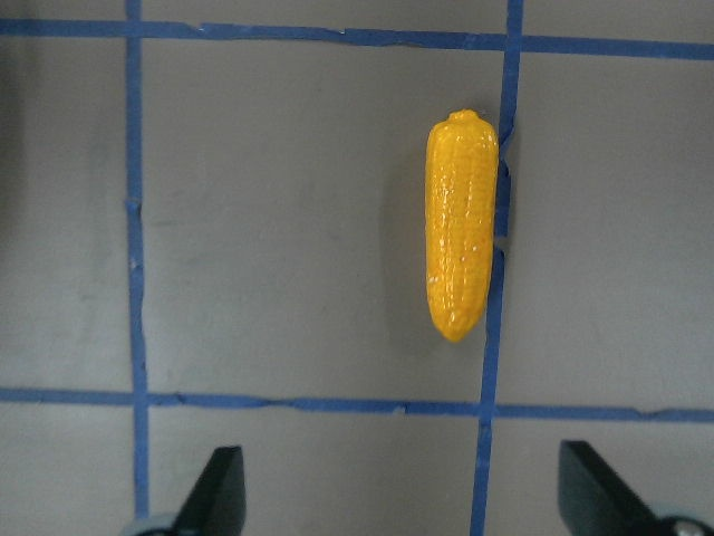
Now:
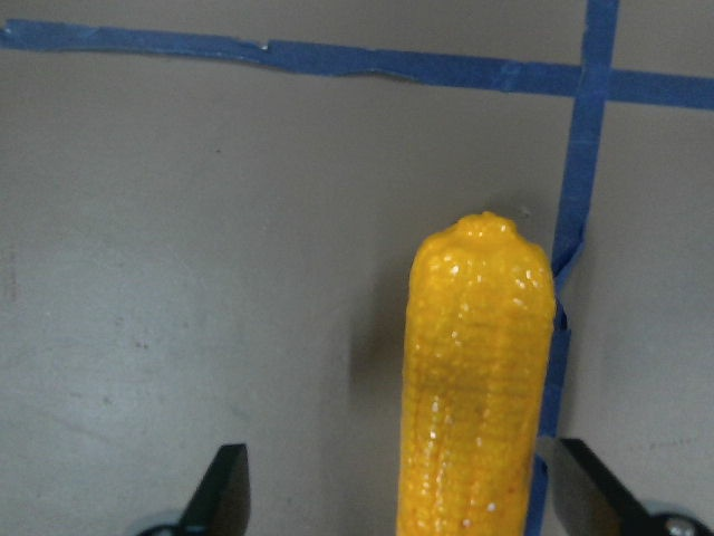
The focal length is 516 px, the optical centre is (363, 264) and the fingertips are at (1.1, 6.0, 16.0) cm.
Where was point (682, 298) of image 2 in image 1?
[567, 152]
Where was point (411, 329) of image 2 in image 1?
[430, 166]
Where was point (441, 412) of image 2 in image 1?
[447, 204]
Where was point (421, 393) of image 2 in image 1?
[436, 197]
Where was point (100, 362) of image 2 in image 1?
[259, 211]
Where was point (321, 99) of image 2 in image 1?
[373, 59]
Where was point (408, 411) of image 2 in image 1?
[431, 208]
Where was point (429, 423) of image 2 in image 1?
[442, 211]
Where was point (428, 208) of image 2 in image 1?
[432, 113]
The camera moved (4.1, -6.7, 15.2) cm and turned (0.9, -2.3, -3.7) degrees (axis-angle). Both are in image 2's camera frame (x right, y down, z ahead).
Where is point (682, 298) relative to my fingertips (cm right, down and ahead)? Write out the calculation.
Match in image 1: (567, 152)
Lens distortion: small
With the camera's turn undone = (567, 152) rotated by (-0.9, 2.3, 3.7) degrees = (597, 173)
Parallax in y = 173 - 298 = -125 px
Pixels from centre = 173 - 264 = -91 px
Depth = (focal length * move down - pixels from centre * move ahead) / parallax = (516 * (-6.7) - (-91) * 15.2) / (-125) = (-3457.2 - (-1383.2)) / (-125) = -2074 / (-125) = 16.6 cm
Right of the camera = (x - centre x) * depth / focal length = (682 - 363) * 16.6 / 516 = 10.3 cm
Down from the camera = (y - centre y) * depth / focal length = (298 - 264) * 16.6 / 516 = 1.1 cm
From the fingertips = (right, down, depth) - fingertips = (10.3, 1.1, 16.6) - (1.1, 6.0, 16.0) = (9.2, -4.9, 0.6) cm
Is that point where the fingertips would close? no
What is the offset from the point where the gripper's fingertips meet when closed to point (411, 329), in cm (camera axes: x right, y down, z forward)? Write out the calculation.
Match in image 1: (430, 166)
Lens distortion: small
With the camera's turn undone = (430, 166) rotated by (-0.9, 2.3, 3.7) degrees = (457, 179)
Parallax in y = 179 - 329 = -150 px
Pixels from centre = 179 - 264 = -85 px
Depth = (focal length * move down - pixels from centre * move ahead) / parallax = (516 * (-6.7) - (-85) * 15.2) / (-150) = (-3457.2 - (-1292)) / (-150) = -2165.2 / (-150) = 14.4 cm
Right of the camera = (x - centre x) * depth / focal length = (411 - 363) * 14.4 / 516 = 1.3 cm
Down from the camera = (y - centre y) * depth / focal length = (329 - 264) * 14.4 / 516 = 1.8 cm
From the fingertips = (right, down, depth) - fingertips = (1.3, 1.8, 14.4) - (1.1, 6.0, 16.0) = (0.2, -4.2, -1.6) cm
Is that point where the fingertips would close? no
